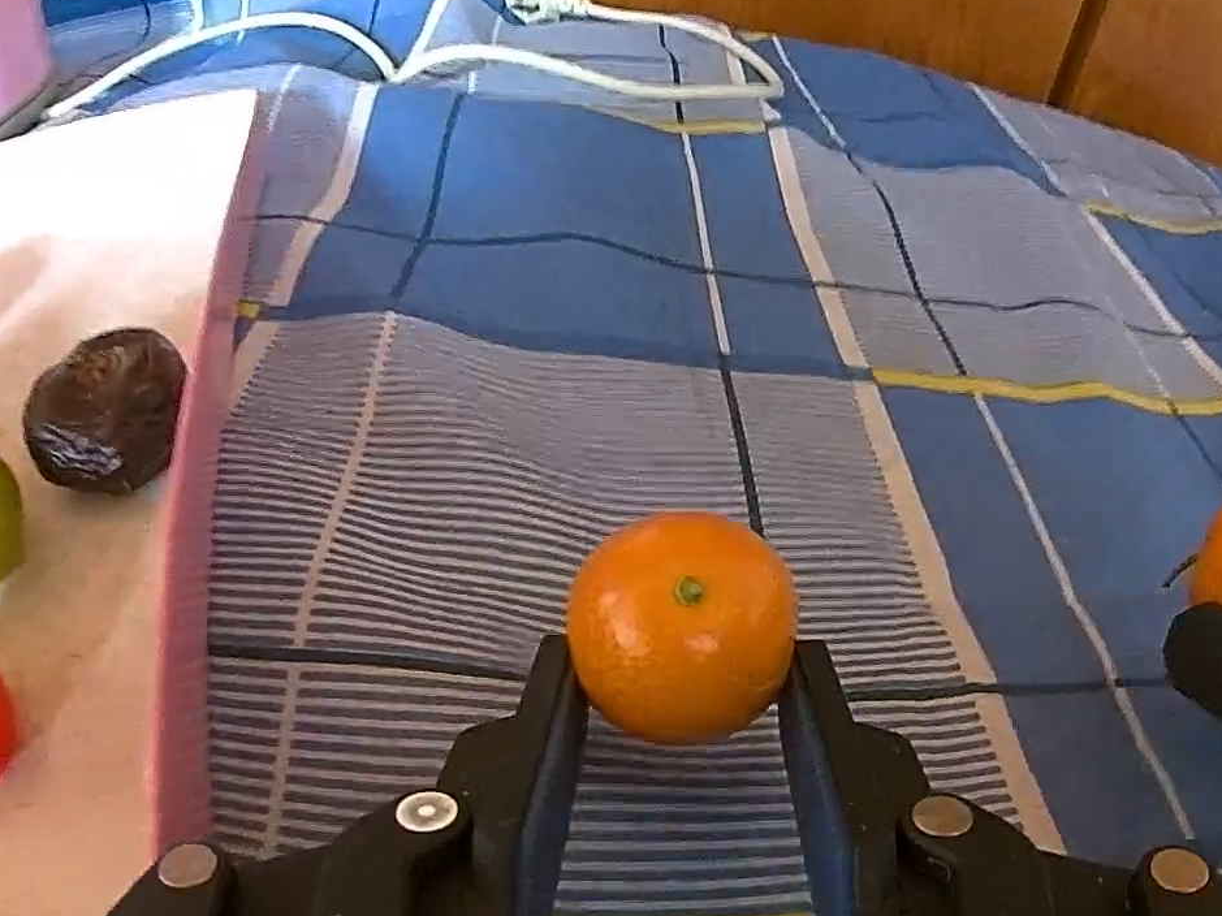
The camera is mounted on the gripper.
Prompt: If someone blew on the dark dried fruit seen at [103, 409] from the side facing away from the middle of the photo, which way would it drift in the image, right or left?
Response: Right.

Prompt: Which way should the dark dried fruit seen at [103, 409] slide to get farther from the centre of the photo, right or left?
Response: Left.

